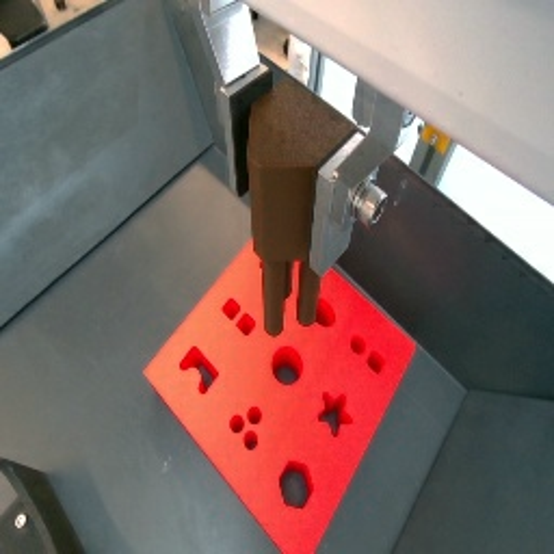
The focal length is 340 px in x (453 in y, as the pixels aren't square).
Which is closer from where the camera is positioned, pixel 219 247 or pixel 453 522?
pixel 453 522

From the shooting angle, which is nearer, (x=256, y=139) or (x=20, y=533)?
(x=256, y=139)

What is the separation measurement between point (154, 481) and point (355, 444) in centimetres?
23.1

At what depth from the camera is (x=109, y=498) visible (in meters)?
0.379

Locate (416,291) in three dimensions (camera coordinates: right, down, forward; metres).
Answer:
(0.190, 0.014, 0.439)

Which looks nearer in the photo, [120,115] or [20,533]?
[20,533]

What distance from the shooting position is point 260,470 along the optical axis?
0.349m

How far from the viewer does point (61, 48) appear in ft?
1.557

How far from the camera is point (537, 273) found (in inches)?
13.13

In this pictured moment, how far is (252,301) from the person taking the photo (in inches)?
16.73

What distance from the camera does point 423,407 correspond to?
428 mm

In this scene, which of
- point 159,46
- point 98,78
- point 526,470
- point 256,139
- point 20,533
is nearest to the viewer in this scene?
point 256,139

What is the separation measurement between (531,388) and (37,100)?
68.0 centimetres

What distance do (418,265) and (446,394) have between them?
134 millimetres

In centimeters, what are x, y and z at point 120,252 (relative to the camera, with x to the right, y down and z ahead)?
(-22.7, -2.8, 50.7)

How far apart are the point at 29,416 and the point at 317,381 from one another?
1.158ft

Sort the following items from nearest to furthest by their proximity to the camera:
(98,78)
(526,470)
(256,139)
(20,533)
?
1. (256,139)
2. (526,470)
3. (20,533)
4. (98,78)

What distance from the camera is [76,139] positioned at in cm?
48.8

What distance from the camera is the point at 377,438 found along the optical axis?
41.2 cm

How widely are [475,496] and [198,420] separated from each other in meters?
0.298

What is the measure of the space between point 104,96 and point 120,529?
443 millimetres

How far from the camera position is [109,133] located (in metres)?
0.510

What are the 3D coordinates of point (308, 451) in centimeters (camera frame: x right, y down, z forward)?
(4.0, 13.9, 35.7)
